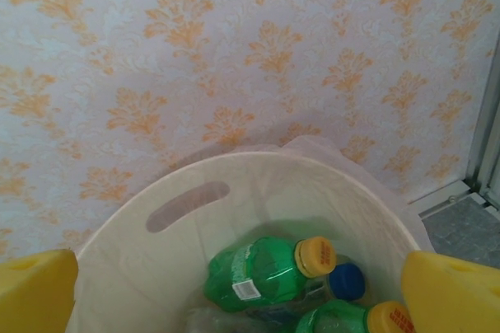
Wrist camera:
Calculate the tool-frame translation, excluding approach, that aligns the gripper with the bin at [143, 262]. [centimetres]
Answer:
left: 9.5 and down: 16.9
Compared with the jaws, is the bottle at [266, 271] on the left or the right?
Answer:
right
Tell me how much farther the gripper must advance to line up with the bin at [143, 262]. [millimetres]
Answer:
164
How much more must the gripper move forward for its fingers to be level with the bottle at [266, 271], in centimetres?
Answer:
13.9
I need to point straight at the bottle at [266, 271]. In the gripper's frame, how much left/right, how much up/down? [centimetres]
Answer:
right: 2.3 and down: 15.3
